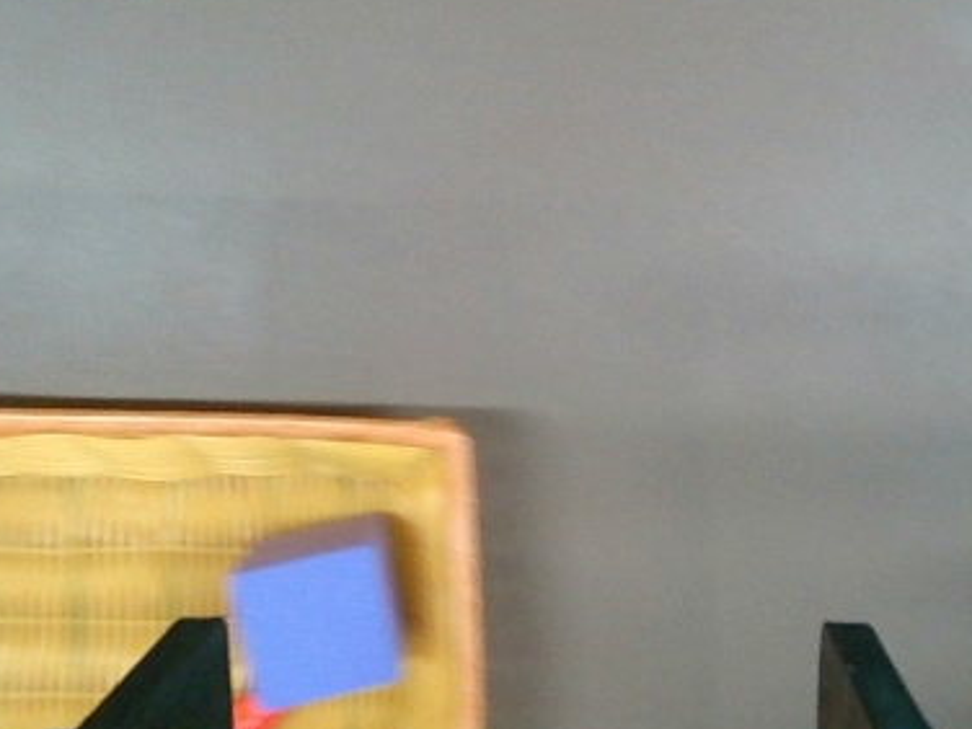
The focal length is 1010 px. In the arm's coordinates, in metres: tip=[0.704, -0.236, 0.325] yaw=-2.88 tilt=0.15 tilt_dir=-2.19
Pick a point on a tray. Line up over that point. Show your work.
Tray: at (453, 655)
Spot straight below the gripper: (492, 435)
Offset right in the image ≈ -0.018 m
Offset up in the image ≈ -0.088 m
Image right, in the arm's axes = (cos(yaw), sin(yaw)) = (cos(-2.88), sin(-2.88)) = (-0.966, -0.259)
Image up, in the arm's axes = (-sin(yaw), cos(yaw)) = (0.259, -0.966)
Move = offset right · image right + offset up · image up = -0.018 · (-0.966, -0.259) + (-0.088) · (0.259, -0.966) = (-0.005, 0.090) m
Goal = tip + move = (0.704, -0.236) + (-0.005, 0.090) = (0.699, -0.146) m
Distance to move = √((-0.005)² + 0.090²) = 0.090 m
Already lined up (within 0.02 m)? 0.090 ≥ 0.02, so no
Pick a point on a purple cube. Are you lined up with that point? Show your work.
Purple cube: at (319, 616)
Spot straight below the gripper: (492, 435)
Offset right in the image ≈ -0.074 m
Offset up in the image ≈ -0.066 m
Image right, in the arm's axes = (cos(yaw), sin(yaw)) = (cos(-2.88), sin(-2.88)) = (-0.966, -0.259)
Image up, in the arm's axes = (-sin(yaw), cos(yaw)) = (0.259, -0.966)
Move = offset right · image right + offset up · image up = -0.074 · (-0.966, -0.259) + (-0.066) · (0.259, -0.966) = (0.054, 0.083) m
Goal = tip + move = (0.704, -0.236) + (0.054, 0.083) = (0.758, -0.153) m
Distance to move = √(0.054² + 0.083²) = 0.099 m
Lined up (within 0.02 m)? 0.099 ≥ 0.02, so no
